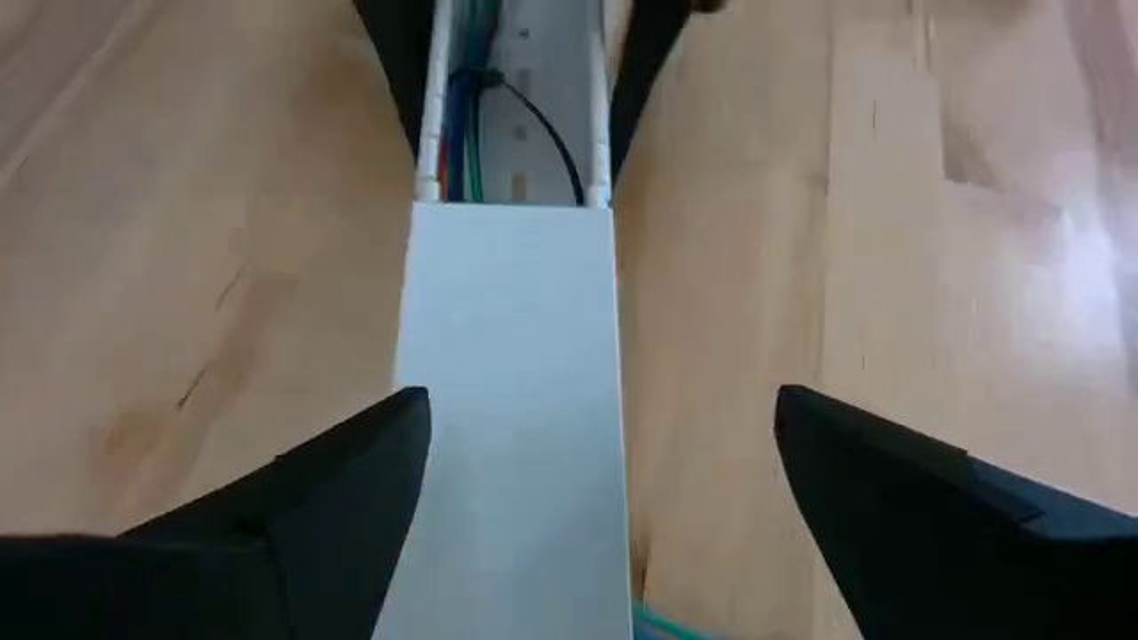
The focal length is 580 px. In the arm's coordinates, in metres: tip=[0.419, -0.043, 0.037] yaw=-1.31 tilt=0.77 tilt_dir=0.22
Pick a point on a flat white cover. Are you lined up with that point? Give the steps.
Flat white cover: at (516, 409)
Spot straight below the gripper: (617, 433)
Gap right in the image ≈ -0.021 m
Gap up in the image ≈ 0.006 m
Image right, in the arm's axes = (cos(yaw), sin(yaw)) = (cos(-1.31), sin(-1.31)) = (0.258, -0.966)
Image up, in the arm's axes = (-sin(yaw), cos(yaw)) = (0.966, 0.258)
Move = gap right × image right + gap up × image up = -0.021 × (0.258, -0.966) + 0.006 × (0.966, 0.258) = (0.000, 0.022) m
New position = tip + move = (0.419, -0.043) + (0.000, 0.022) = (0.419, -0.021) m
Length of the move = √(0.000² + 0.022²) = 0.022 m
Lined up (within 0.02 m)? 0.022 ≥ 0.02, so no
